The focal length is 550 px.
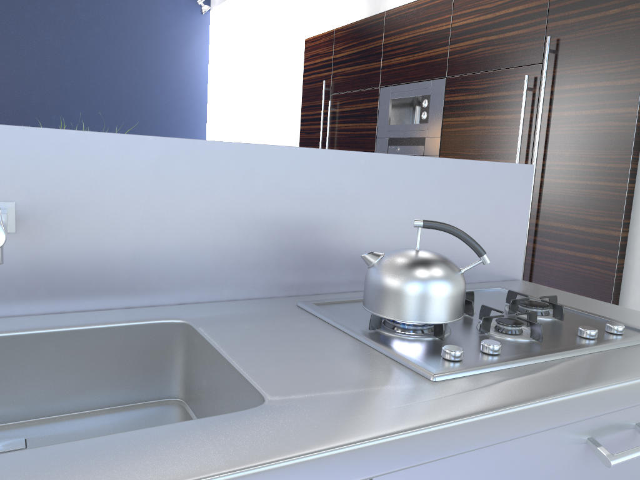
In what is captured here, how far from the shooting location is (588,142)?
292cm

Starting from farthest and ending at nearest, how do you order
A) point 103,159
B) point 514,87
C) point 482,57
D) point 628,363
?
1. point 482,57
2. point 514,87
3. point 103,159
4. point 628,363

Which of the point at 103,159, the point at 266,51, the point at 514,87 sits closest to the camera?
the point at 103,159

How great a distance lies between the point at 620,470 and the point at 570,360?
9.1 inches

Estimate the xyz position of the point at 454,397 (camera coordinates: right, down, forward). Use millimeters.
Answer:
(213, 249, 878)

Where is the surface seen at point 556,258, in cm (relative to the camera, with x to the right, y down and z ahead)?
(132, 10, 310)

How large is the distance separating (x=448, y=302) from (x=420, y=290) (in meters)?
0.07

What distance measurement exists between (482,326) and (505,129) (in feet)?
8.18

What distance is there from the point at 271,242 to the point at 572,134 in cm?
225

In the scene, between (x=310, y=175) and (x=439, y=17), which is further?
(x=439, y=17)

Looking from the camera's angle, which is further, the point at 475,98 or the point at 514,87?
the point at 475,98

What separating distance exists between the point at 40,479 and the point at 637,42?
3037mm

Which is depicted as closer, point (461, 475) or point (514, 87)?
point (461, 475)

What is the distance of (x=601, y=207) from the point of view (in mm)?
2861

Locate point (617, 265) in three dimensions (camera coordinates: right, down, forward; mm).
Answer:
(1504, 131, 2799)

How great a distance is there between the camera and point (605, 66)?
9.29 ft

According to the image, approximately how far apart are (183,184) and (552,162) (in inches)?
97.1

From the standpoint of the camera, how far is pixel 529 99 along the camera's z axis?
325cm

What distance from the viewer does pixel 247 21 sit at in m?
7.15

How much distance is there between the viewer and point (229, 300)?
1384 millimetres

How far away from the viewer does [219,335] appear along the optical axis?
1115 mm

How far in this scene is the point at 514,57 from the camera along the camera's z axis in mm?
3333

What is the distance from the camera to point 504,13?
11.1 ft
